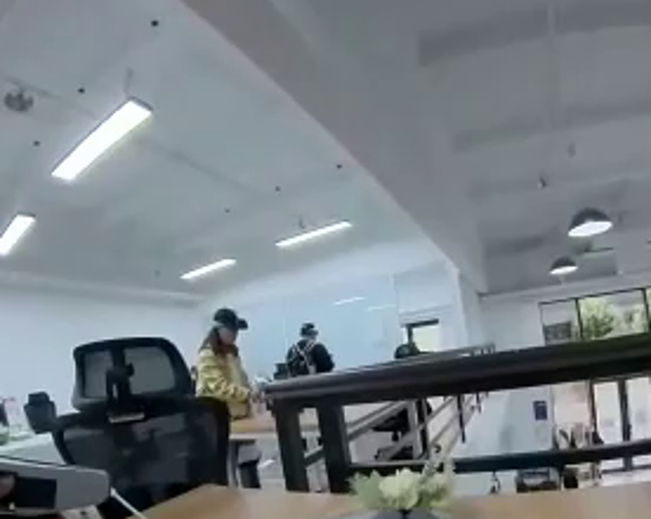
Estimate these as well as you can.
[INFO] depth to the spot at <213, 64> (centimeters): 323
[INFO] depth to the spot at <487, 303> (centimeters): 645
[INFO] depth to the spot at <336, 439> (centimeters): 81
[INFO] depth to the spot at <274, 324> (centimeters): 629
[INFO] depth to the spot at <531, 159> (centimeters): 457
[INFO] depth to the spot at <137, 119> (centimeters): 247
